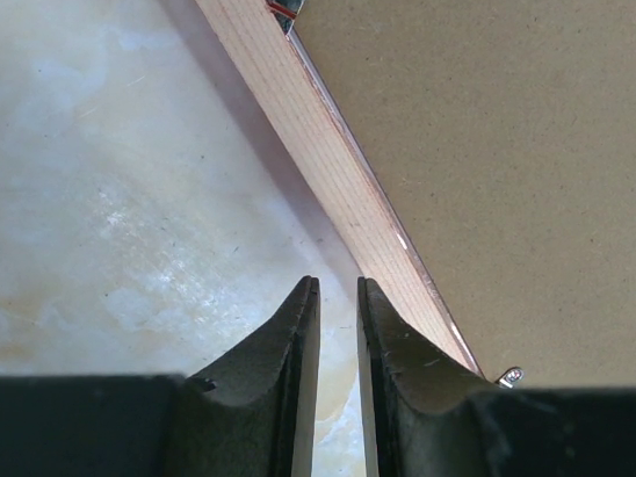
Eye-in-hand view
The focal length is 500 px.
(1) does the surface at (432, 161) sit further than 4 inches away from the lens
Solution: Yes.
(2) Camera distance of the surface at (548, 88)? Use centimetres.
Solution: I'd say 15.5 centimetres.
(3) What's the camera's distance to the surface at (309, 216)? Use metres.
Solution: Estimated at 0.173 metres.
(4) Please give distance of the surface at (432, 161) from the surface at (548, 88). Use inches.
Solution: approx 1.7 inches
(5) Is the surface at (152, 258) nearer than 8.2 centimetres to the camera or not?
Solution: No.
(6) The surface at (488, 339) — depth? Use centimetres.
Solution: About 19.2 centimetres.
